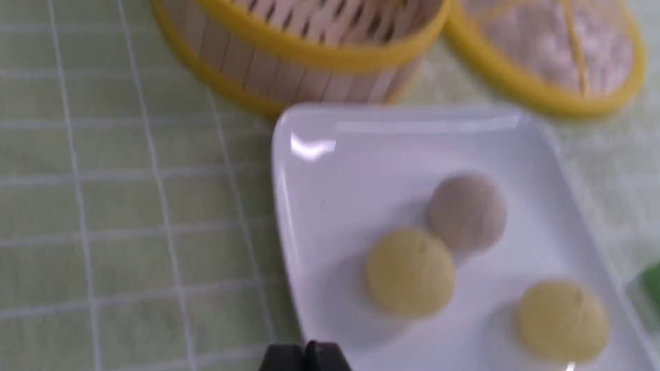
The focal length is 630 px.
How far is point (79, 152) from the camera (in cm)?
39.2
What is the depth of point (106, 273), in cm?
35.4
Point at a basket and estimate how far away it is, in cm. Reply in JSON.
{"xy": [246, 36], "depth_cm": 40.0}
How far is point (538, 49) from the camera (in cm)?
55.2
